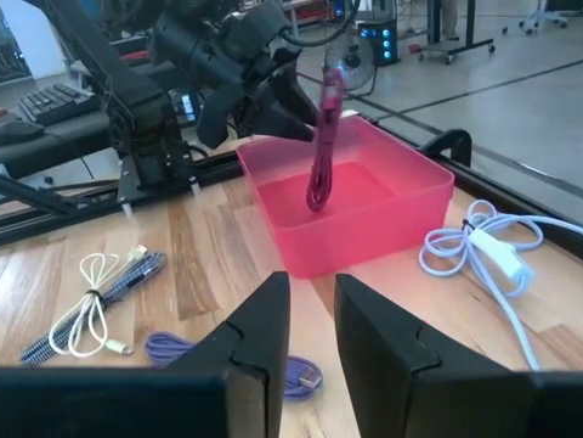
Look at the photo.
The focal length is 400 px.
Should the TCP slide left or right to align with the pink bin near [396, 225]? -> right
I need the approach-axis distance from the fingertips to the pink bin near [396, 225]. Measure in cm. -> 25.6
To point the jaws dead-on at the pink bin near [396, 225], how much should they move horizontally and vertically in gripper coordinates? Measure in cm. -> right 10.5; down 8.0
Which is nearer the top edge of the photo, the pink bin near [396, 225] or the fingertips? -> the pink bin near [396, 225]
